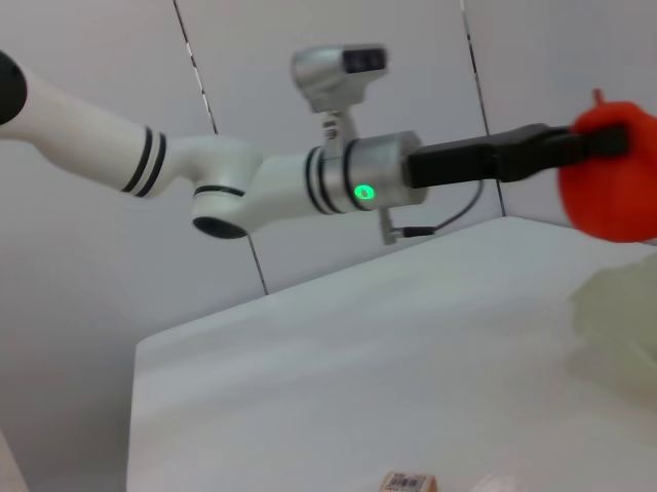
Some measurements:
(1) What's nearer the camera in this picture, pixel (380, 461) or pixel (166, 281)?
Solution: pixel (380, 461)
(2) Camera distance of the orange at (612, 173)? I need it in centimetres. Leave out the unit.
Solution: 42
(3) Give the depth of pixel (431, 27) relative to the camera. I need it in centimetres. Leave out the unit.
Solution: 94
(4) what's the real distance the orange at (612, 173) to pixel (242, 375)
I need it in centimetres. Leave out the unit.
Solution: 42
